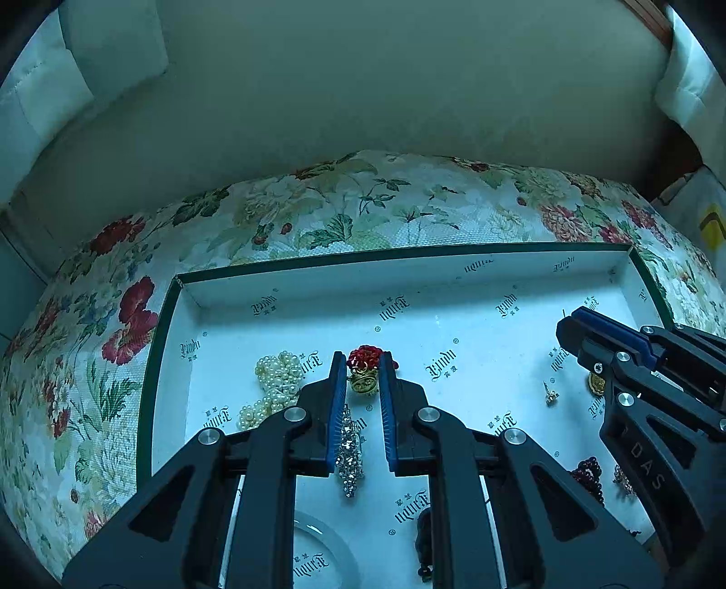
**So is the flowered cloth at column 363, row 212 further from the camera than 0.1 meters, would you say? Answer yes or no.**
yes

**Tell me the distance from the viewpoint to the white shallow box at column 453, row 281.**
0.158 meters

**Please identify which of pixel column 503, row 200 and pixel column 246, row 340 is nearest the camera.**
pixel column 246, row 340

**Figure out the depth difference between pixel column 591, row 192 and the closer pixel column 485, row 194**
0.041 meters

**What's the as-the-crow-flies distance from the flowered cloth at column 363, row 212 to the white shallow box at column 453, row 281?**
0.093 meters

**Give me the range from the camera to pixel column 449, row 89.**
0.260 meters

